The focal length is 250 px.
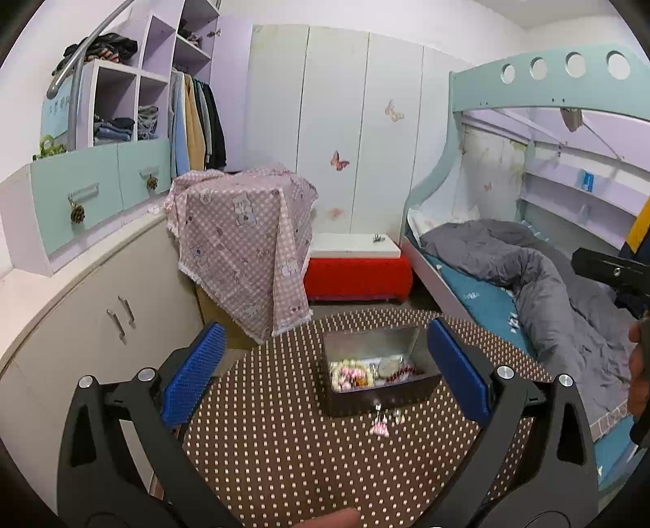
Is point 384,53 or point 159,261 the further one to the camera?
point 384,53

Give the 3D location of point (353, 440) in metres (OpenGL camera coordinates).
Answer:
(0.031, -0.219, -0.228)

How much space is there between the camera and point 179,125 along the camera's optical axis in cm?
87.8

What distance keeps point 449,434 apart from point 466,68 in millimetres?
2093

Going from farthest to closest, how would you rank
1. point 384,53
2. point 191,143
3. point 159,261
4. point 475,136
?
1. point 475,136
2. point 384,53
3. point 191,143
4. point 159,261

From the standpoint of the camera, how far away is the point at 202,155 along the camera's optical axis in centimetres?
105.8

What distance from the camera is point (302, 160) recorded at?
1.528 metres

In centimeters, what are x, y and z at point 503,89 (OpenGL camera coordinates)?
(90.8, 83.0, -83.2)

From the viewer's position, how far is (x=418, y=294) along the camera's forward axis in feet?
5.633

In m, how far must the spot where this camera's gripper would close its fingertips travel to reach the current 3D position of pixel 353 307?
1.494

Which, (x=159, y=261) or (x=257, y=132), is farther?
(x=257, y=132)

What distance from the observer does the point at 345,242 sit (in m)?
1.590

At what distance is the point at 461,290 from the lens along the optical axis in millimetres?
1048

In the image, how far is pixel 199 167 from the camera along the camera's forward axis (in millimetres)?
1049

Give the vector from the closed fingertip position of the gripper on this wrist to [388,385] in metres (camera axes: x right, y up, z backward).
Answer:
(0.067, -0.110, -0.106)

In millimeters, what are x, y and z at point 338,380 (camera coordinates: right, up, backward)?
(16, -174, -306)

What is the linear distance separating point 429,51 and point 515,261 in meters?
1.483

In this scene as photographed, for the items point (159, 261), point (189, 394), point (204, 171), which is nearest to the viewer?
point (189, 394)

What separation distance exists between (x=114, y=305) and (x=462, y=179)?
208.0 centimetres

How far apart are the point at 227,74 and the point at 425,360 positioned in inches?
65.95

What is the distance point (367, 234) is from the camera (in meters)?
1.720

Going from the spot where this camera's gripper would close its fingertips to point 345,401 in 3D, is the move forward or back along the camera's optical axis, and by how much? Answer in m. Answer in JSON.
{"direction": "forward", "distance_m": 0.109}

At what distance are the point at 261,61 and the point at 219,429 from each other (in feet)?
5.754

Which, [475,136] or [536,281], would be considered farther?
[475,136]

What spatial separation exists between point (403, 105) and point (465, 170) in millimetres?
668

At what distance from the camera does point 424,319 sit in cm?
44.0

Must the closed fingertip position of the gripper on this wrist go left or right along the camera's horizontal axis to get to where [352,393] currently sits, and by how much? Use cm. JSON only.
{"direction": "right", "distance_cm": 2.7}
